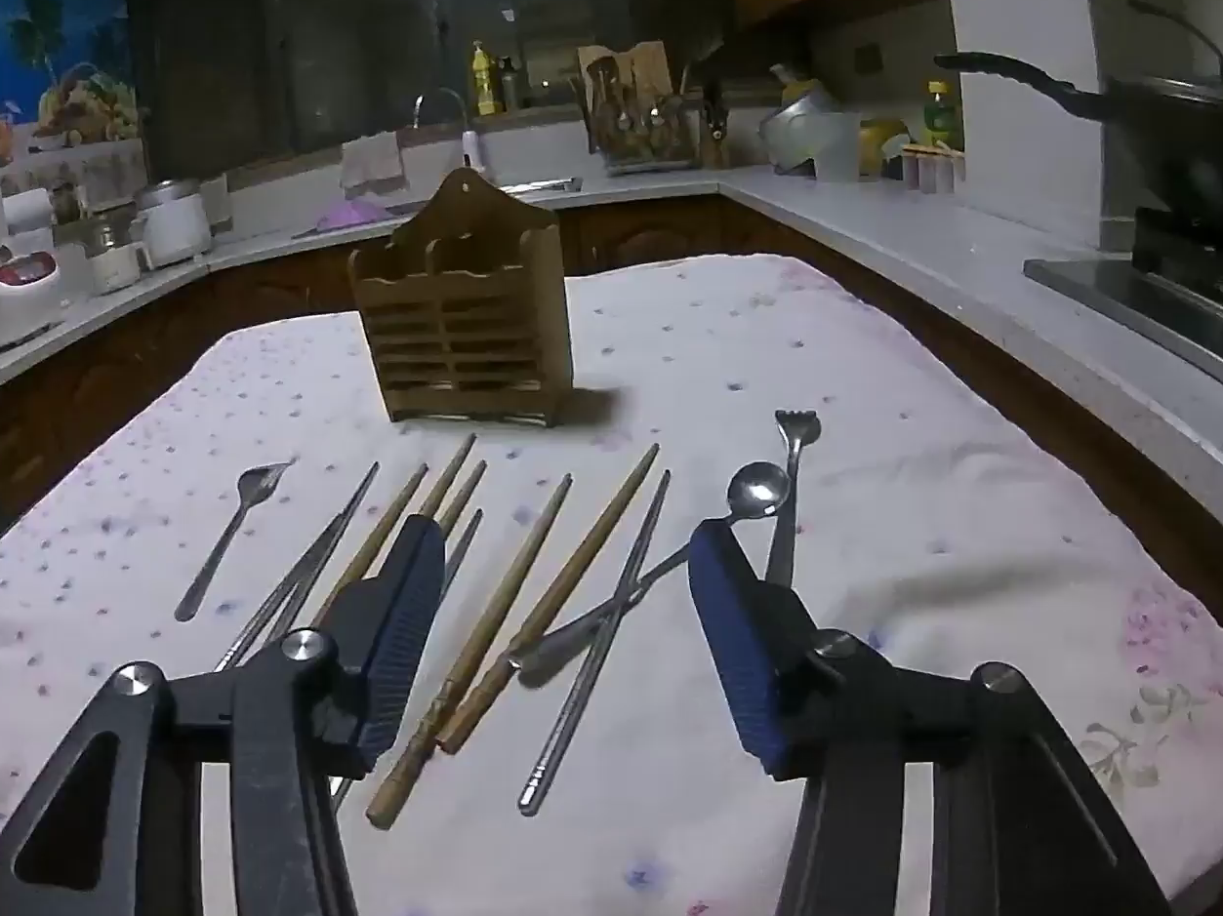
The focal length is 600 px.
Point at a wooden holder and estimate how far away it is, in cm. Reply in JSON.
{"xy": [464, 314], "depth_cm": 42.0}
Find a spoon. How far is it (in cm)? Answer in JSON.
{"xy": [756, 490], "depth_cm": 30.5}
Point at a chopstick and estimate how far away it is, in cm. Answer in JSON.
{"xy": [393, 789], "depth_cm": 17.5}
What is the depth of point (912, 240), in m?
0.589
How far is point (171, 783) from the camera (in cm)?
5.1
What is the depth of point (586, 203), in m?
1.435
